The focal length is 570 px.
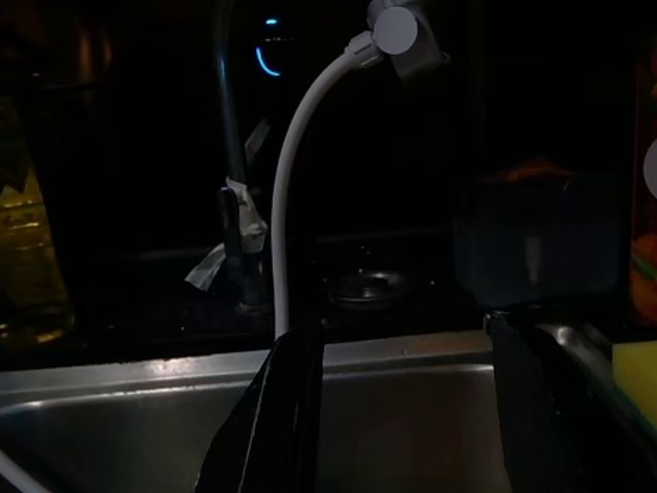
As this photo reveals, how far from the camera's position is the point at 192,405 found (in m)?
0.465

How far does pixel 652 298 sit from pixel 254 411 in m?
0.384

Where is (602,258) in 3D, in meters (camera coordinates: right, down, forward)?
(0.230, 0.010, 0.462)

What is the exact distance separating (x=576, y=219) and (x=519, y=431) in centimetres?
40.9

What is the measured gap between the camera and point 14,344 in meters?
0.515

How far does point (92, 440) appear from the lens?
18.50 inches

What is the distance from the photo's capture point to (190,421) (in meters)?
0.467

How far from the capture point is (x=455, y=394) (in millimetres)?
446

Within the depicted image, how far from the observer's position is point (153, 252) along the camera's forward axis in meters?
0.557

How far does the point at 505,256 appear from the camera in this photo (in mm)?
464

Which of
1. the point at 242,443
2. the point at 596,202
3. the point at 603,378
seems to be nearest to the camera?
the point at 242,443

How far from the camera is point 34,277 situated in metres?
0.511

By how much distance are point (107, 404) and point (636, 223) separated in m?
0.427

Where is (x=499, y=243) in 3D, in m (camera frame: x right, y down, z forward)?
(0.142, -0.004, 0.462)

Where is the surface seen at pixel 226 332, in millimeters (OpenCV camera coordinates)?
(-87, 73, 492)

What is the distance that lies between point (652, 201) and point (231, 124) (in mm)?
319

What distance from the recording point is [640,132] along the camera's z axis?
0.367 meters

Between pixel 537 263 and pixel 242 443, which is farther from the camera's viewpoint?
pixel 537 263

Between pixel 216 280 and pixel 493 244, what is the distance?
232 mm

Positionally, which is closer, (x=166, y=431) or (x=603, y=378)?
(x=603, y=378)

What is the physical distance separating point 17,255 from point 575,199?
1.567ft

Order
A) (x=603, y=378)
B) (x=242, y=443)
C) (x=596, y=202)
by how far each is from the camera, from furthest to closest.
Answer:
(x=596, y=202) → (x=603, y=378) → (x=242, y=443)
